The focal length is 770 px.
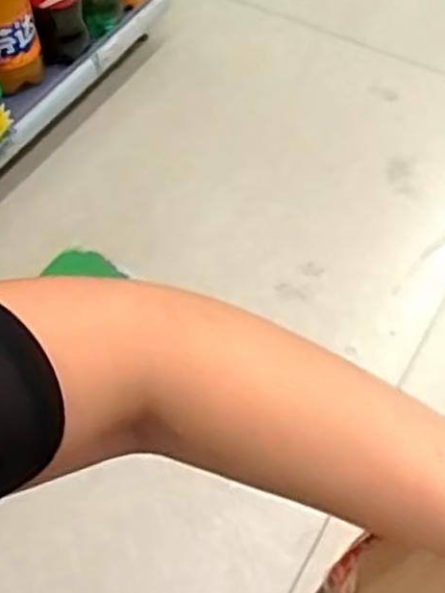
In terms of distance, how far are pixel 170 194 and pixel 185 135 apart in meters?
0.13

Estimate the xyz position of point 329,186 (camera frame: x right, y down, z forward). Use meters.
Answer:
(0.180, -0.188, 1.304)

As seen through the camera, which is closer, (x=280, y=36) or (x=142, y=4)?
(x=142, y=4)

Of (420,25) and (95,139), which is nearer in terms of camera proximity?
(95,139)

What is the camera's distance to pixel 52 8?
117.1 cm

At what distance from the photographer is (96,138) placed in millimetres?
1396

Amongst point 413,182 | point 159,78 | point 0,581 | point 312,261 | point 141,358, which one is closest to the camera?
point 141,358

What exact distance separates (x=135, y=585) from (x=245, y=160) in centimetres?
73.6

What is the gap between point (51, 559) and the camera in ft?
3.11

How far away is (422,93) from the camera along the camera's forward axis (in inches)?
57.89

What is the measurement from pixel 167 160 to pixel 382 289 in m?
0.48

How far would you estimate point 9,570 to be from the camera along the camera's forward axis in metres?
0.93

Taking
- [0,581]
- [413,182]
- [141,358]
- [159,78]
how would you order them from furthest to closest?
1. [159,78]
2. [413,182]
3. [0,581]
4. [141,358]

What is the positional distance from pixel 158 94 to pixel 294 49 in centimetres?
29.2

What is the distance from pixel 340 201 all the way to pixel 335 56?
1.252ft

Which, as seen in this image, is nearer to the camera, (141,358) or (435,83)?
(141,358)

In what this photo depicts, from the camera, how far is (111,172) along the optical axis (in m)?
1.39

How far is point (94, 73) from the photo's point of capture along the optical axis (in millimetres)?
1301

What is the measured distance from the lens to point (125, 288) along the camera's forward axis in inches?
11.88

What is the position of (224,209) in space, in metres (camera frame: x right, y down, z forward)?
(0.003, -0.149, 1.288)

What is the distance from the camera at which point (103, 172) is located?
1393 mm

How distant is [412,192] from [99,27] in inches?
24.25

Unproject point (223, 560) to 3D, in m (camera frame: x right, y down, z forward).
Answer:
(-0.001, 0.304, 0.958)
